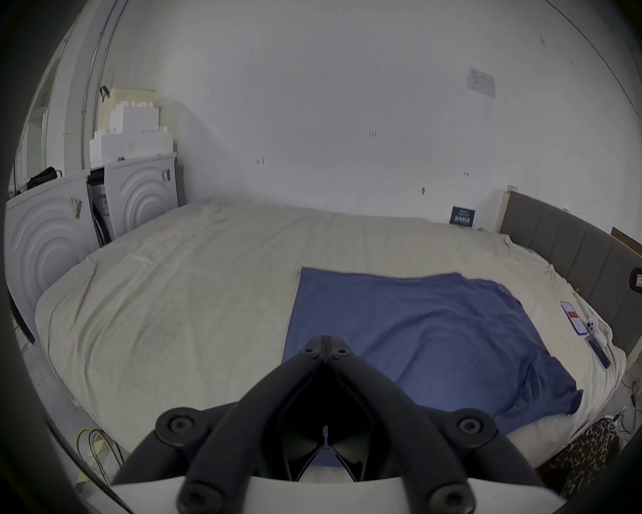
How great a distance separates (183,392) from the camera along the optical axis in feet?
0.778

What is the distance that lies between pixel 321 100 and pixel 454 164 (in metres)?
0.854

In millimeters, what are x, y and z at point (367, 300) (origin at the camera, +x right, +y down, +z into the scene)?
(106, 101, 473)

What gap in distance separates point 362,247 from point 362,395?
68.0 cm

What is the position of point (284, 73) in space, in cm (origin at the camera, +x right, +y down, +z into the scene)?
(-21.4, -103.5, 88.4)

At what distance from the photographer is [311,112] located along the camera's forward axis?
0.984m

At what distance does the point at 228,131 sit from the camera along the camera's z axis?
3.524 feet

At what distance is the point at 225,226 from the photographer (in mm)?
814

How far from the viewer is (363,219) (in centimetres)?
103.2

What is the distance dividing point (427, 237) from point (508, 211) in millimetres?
697

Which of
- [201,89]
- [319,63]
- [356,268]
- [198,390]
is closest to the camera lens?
[198,390]

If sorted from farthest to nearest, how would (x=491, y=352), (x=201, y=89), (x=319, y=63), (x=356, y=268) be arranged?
(x=201, y=89) → (x=319, y=63) → (x=356, y=268) → (x=491, y=352)

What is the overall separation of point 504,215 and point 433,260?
0.860m

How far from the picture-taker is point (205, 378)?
0.268 m

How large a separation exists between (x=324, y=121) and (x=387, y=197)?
1.854 ft

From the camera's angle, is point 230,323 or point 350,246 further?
point 350,246

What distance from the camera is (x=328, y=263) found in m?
0.608

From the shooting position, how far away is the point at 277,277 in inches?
20.83

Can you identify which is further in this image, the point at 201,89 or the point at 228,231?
the point at 201,89

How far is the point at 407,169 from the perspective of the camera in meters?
1.063

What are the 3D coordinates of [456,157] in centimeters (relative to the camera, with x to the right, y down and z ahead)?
(79.8, -57.9, 97.9)

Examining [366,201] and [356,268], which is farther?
[366,201]

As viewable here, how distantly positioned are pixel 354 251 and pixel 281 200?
2.383 feet
